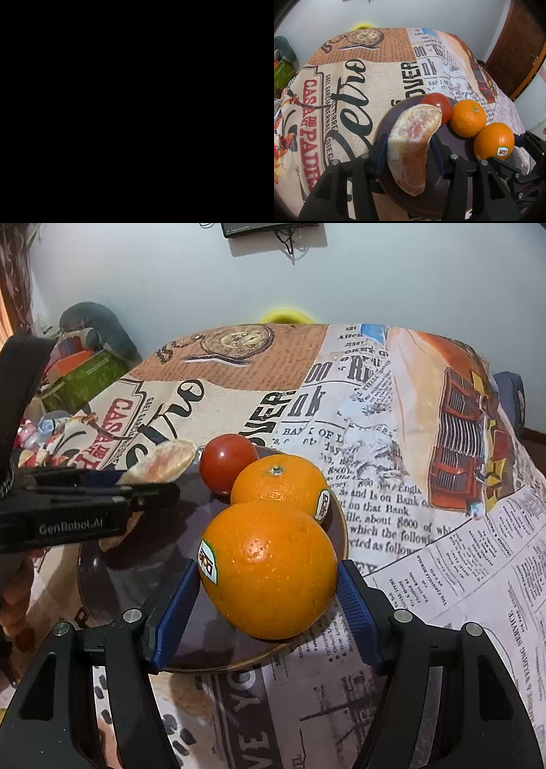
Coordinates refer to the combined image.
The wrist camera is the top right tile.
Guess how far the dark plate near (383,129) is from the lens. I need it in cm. It's roughly 12.6 centimeters from the lens.
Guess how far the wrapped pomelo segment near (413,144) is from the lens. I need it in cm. It's roughly 9.8 centimeters from the lens.
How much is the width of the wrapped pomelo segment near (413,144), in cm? About 4.2 centimeters.
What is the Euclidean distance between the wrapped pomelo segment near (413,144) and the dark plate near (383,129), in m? Straight line: 0.048 meters.
